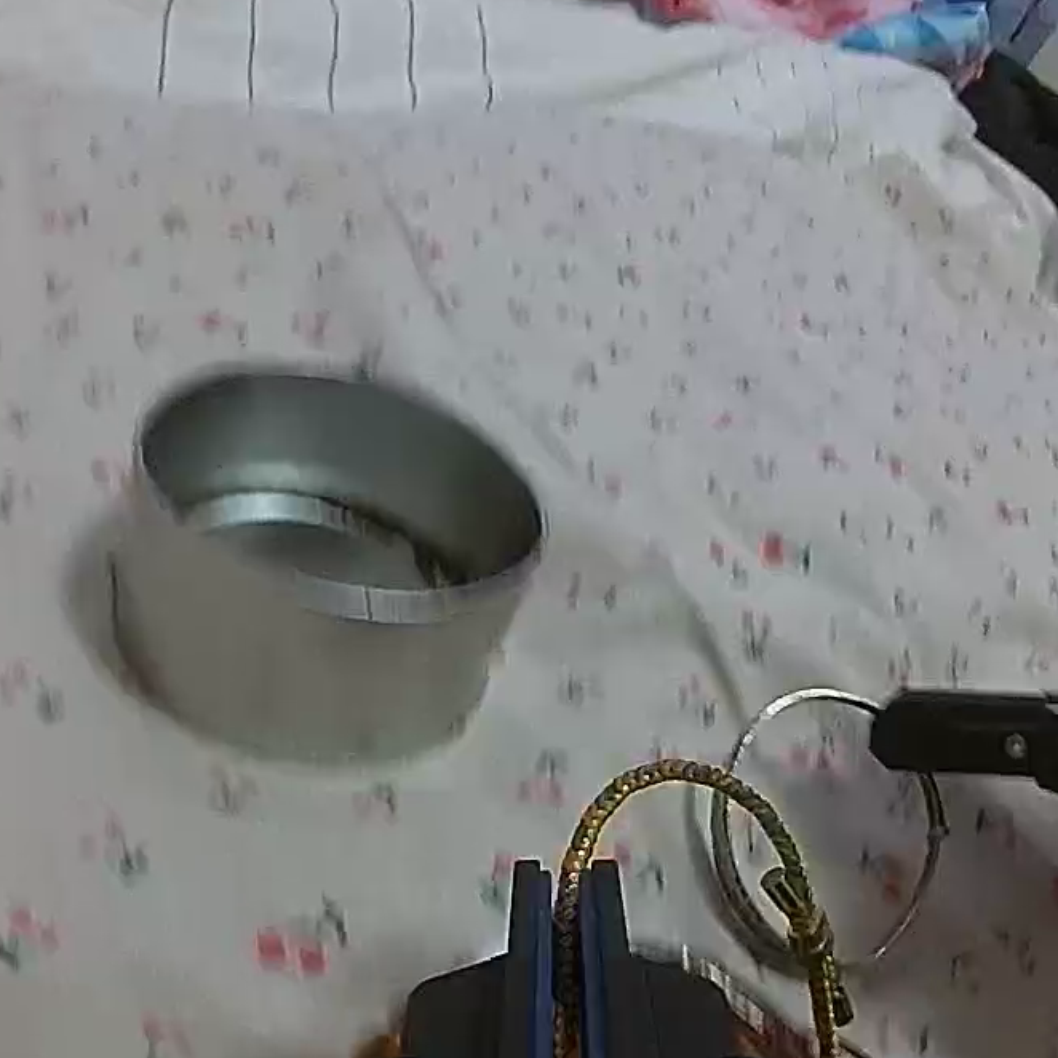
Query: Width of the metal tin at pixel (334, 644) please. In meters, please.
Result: 0.085 m
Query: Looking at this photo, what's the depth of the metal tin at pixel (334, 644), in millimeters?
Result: 193 mm
